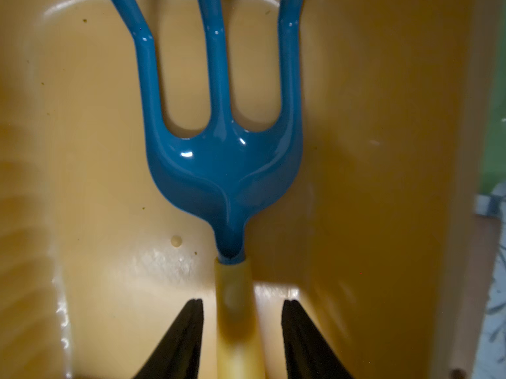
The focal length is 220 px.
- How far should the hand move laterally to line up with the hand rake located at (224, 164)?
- To line the gripper up with the hand rake located at (224, 164), it needs to move 1.1 centimetres to the left.
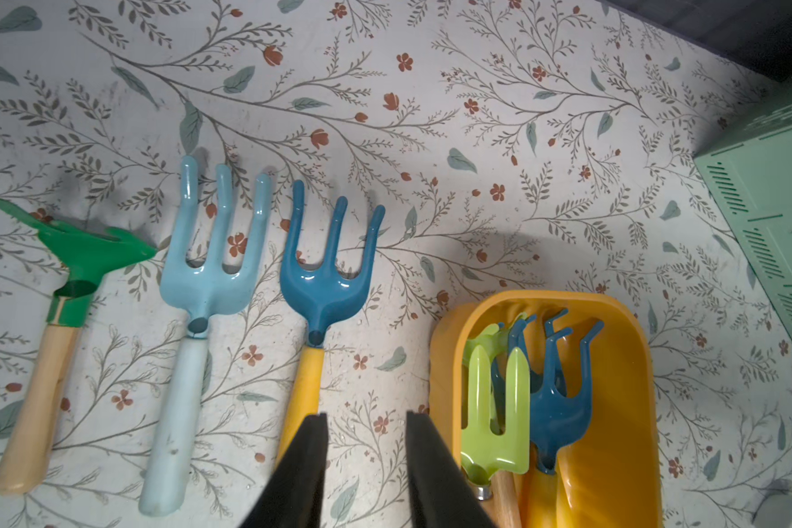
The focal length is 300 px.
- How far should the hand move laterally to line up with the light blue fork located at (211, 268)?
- To line the gripper up with the light blue fork located at (211, 268), it needs to move 10.9 centimetres to the left.
